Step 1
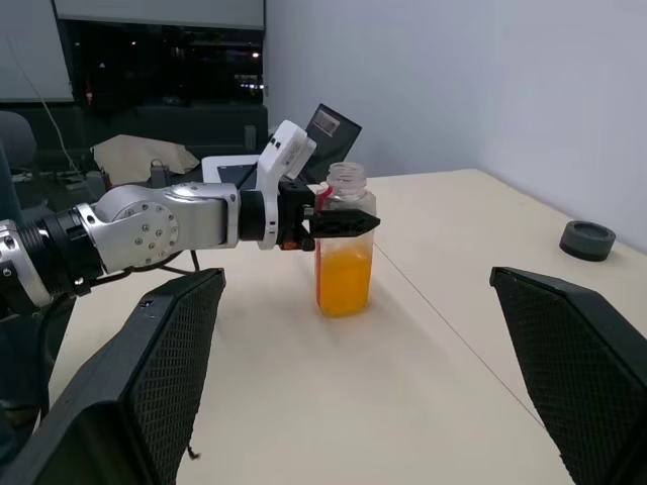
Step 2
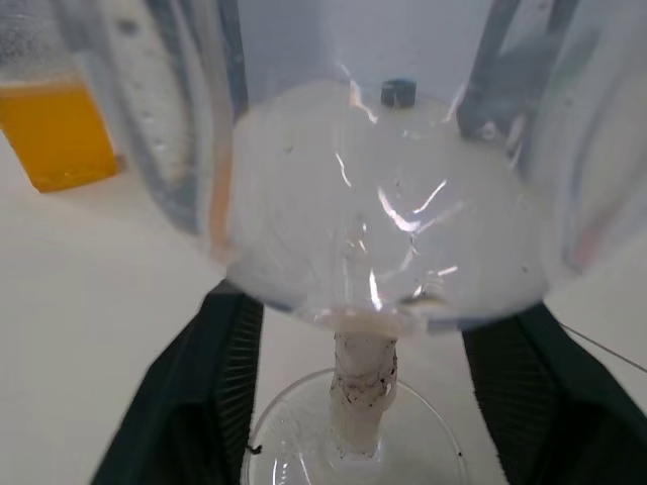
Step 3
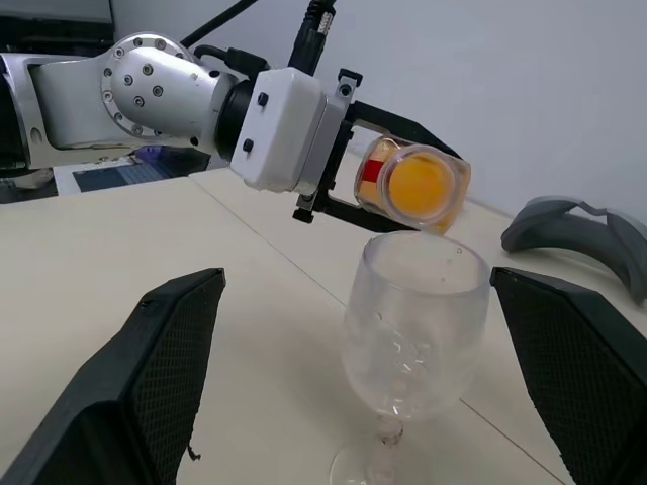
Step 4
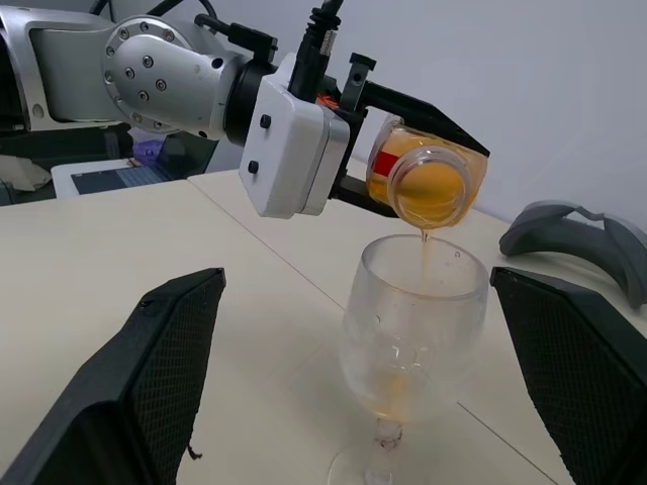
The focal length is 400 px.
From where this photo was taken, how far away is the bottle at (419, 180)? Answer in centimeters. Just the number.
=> 18.4
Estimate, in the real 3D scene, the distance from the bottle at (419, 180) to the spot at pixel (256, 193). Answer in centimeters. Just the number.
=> 7.5
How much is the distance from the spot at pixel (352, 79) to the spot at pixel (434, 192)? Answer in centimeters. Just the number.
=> 6.6
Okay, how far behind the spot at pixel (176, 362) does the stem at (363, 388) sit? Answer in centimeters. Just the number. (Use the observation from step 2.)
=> 2.7
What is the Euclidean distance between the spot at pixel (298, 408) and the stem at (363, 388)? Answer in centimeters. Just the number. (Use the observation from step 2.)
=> 5.1
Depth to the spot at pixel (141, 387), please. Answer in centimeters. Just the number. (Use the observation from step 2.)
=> 6.4
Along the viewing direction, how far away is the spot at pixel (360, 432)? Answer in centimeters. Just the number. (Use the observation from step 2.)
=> 10.7
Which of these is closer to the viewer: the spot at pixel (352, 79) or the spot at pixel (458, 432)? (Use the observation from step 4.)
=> spot at pixel (352, 79)
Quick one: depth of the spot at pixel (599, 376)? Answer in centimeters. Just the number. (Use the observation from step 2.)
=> 6.3
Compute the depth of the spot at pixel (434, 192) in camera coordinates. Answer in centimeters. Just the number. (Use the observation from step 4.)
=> 18.4
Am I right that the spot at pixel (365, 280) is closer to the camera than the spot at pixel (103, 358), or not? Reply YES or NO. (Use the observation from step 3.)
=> NO.
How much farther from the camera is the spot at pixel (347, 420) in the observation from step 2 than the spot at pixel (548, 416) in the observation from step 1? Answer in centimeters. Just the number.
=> 2.4
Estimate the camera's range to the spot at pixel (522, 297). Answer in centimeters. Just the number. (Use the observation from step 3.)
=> 8.9
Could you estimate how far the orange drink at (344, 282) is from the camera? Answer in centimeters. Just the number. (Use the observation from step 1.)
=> 40.5
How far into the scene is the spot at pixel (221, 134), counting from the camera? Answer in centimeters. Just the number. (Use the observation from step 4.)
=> 21.5
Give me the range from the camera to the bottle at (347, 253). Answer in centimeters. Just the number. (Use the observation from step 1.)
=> 39.0
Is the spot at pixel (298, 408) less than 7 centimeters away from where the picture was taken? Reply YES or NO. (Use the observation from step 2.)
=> NO.
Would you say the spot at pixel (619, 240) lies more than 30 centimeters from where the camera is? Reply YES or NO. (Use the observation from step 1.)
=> YES.
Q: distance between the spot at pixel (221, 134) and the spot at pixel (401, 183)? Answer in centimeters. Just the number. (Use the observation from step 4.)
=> 10.1
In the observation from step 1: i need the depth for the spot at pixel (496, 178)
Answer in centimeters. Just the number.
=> 79.0
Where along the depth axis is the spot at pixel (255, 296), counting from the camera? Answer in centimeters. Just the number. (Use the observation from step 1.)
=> 44.0
